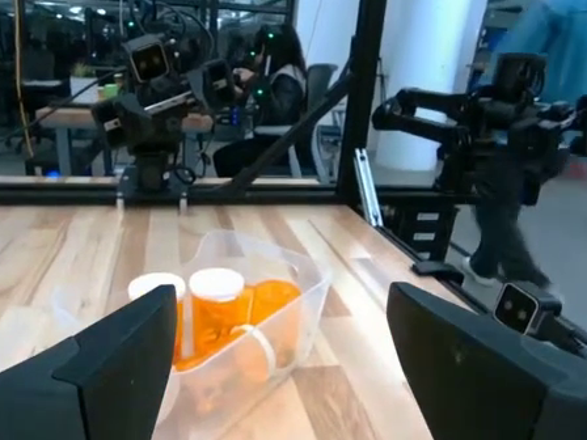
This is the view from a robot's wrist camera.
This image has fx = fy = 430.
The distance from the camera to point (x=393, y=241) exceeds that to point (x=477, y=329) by 60.9 cm.
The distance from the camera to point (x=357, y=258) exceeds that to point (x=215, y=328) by 26.8 cm.
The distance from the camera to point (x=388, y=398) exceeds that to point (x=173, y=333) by 25.8 cm.
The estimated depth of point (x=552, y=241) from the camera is 302.2 cm.
